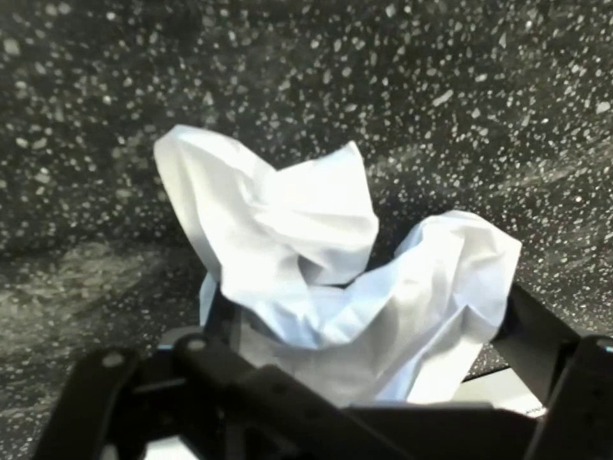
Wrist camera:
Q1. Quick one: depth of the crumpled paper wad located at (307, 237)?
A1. Approximately 0.145 meters

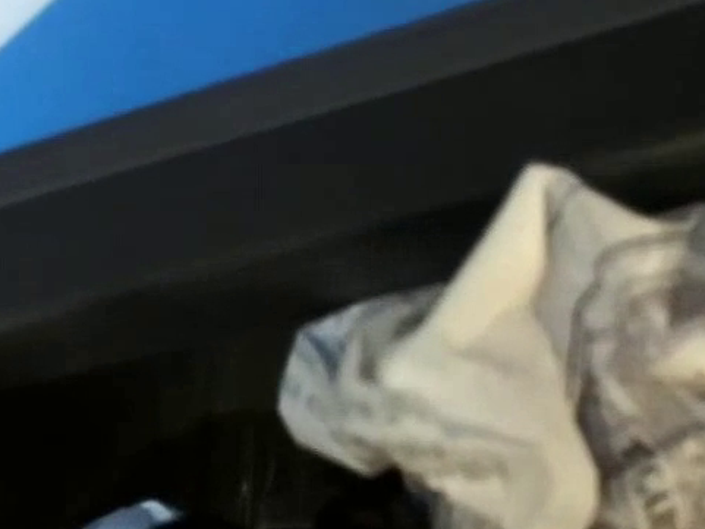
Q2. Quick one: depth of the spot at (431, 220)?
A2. Approximately 0.115 meters

